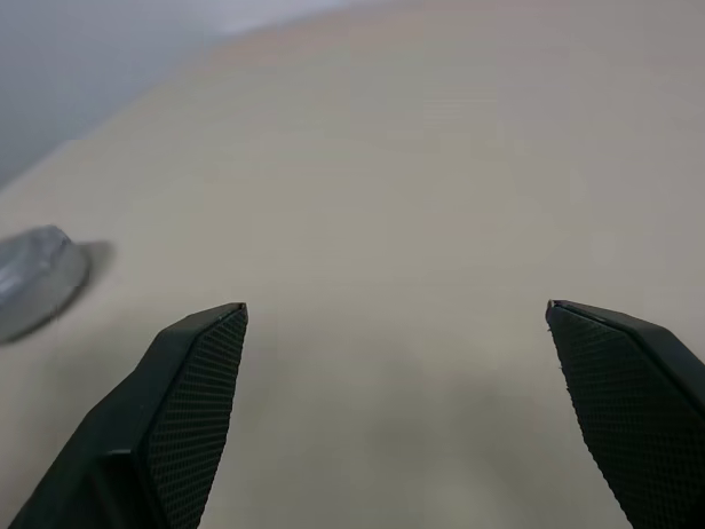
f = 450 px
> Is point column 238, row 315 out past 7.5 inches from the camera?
no
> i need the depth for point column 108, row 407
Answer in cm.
6.1
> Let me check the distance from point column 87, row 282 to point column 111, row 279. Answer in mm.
23
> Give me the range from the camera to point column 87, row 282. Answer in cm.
32.4
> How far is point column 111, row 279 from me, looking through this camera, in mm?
317
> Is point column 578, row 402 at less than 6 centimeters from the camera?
no
